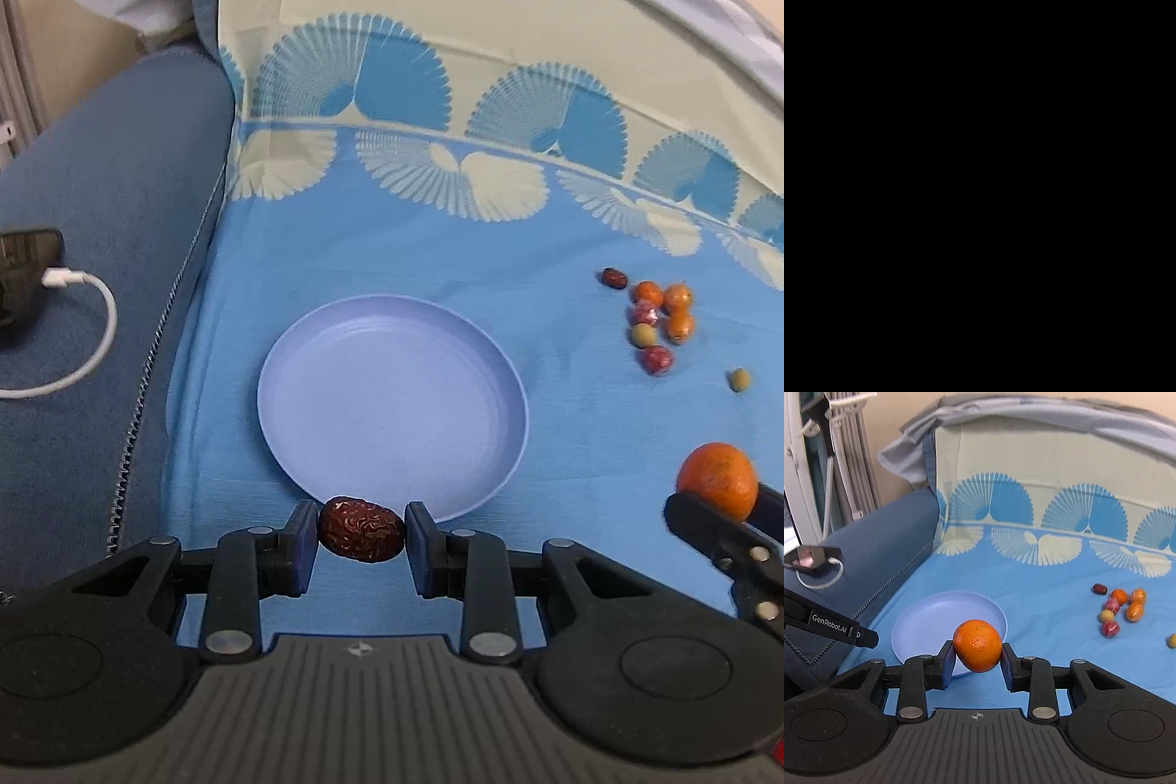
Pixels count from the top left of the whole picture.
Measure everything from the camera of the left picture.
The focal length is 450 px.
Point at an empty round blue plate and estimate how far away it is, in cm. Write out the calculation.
Position in the image: (316, 337)
Edges: (258, 380), (529, 428)
Size in pixels = sqrt((529 - 258)^2 + (428 - 380)^2) = 275 px
Real size ≈ 20.2 cm
Distance = focal length * real size / size in pixels = 450 * 20.2 / 275 = 33.1 cm
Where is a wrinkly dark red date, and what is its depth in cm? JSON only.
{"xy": [360, 529], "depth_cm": 13.5}
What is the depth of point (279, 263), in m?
0.42
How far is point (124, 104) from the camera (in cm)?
32.6
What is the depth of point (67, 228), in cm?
22.2
